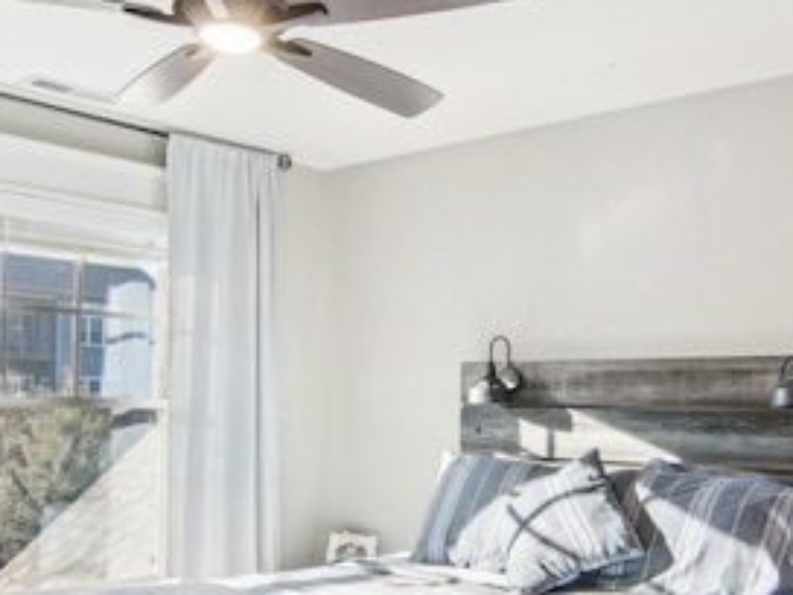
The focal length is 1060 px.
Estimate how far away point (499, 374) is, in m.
4.11
